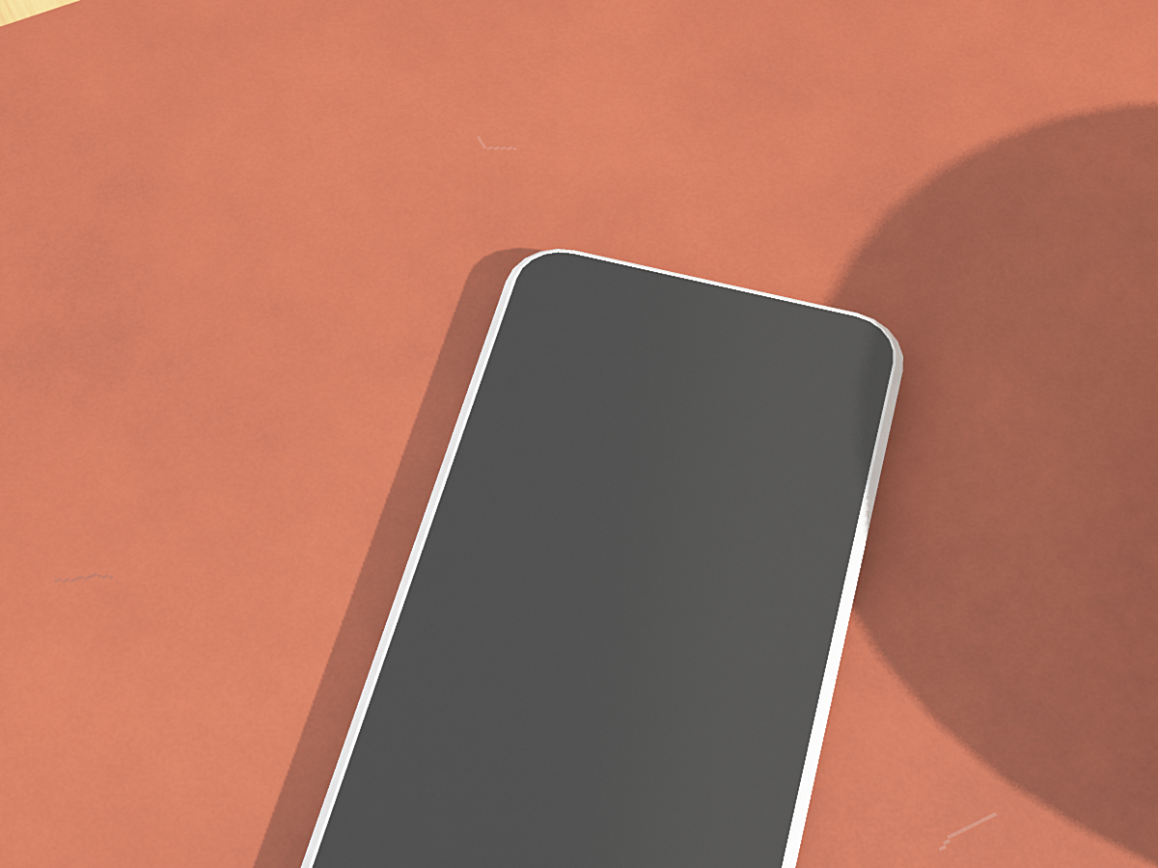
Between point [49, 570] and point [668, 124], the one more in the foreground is point [49, 570].
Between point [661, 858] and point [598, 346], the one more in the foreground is point [661, 858].
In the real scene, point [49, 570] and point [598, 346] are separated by 10.2 cm, point to point.
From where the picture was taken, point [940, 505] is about 36.9 cm away.
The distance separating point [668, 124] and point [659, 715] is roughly 13.0 cm.
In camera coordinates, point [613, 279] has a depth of 38.3 cm.
